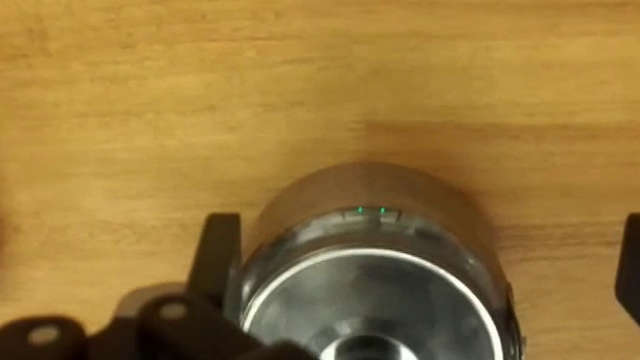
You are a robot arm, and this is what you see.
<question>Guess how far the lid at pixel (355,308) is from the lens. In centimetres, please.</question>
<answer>23.8</answer>
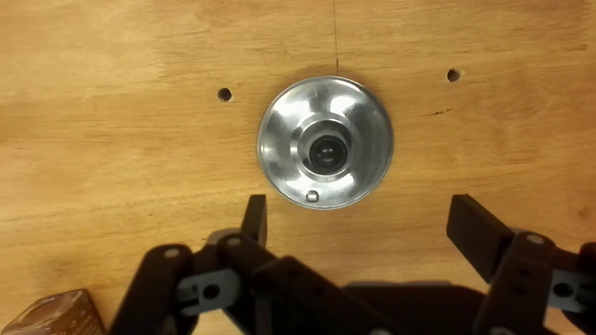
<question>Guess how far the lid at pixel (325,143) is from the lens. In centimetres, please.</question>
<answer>22.2</answer>
